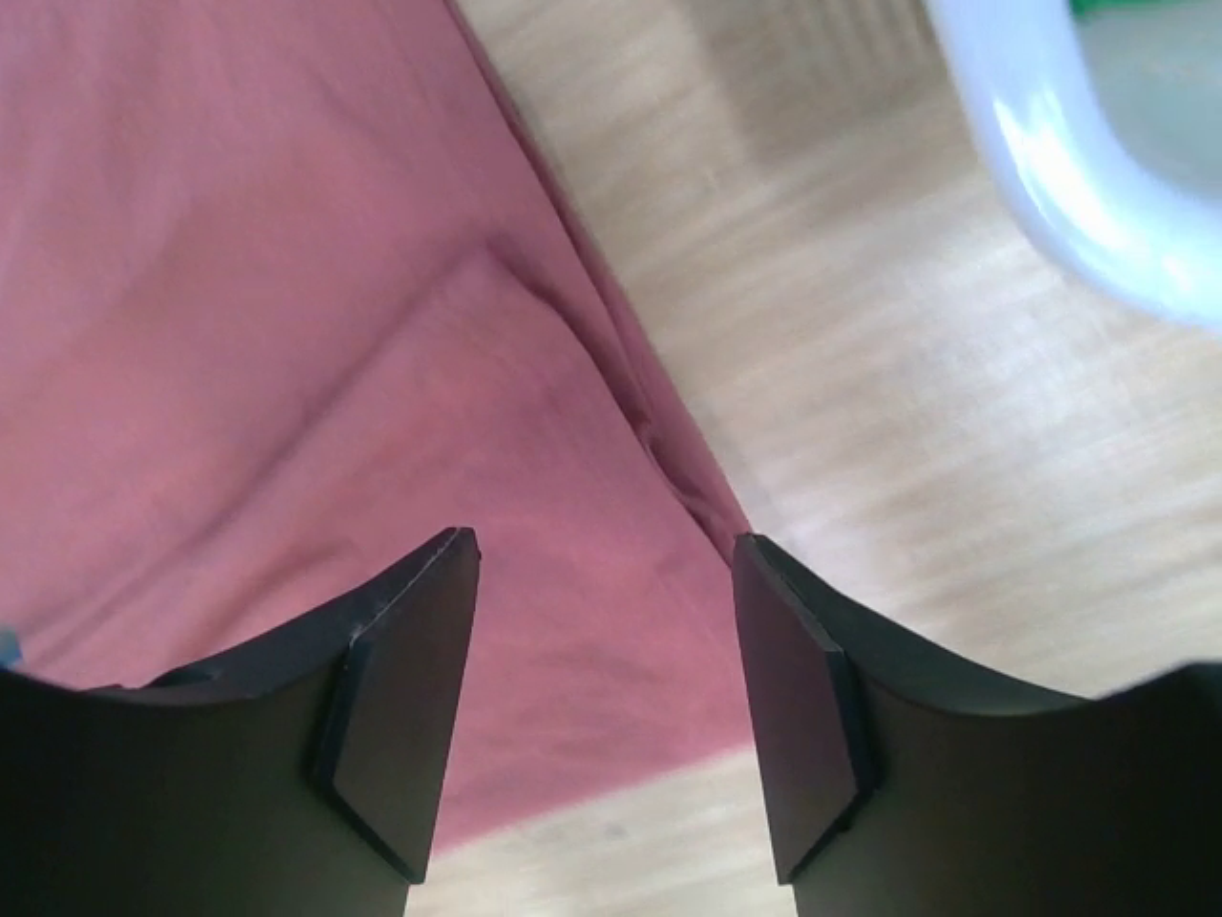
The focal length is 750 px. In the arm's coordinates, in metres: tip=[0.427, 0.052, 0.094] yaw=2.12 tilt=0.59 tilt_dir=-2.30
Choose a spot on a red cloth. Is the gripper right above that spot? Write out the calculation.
Red cloth: at (316, 329)
Going straight down, the gripper lands at: (653, 442)
Gap right in the image ≈ -0.103 m
Gap up in the image ≈ 0.030 m
Image right, in the arm's axes = (cos(yaw), sin(yaw)) = (cos(2.12), sin(2.12)) = (-0.522, 0.853)
Image up, in the arm's axes = (-sin(yaw), cos(yaw)) = (-0.853, -0.522)
Move = gap right × image right + gap up × image up = -0.103 × (-0.522, 0.853) + 0.030 × (-0.853, -0.522) = (0.028, -0.104) m
Target = tip + move = (0.427, 0.052) + (0.028, -0.104) = (0.455, -0.052) m
Distance to move = √(0.028² + (-0.104)²) = 0.108 m
Lined up (within 0.02 m)? 0.108 ≥ 0.02, so no
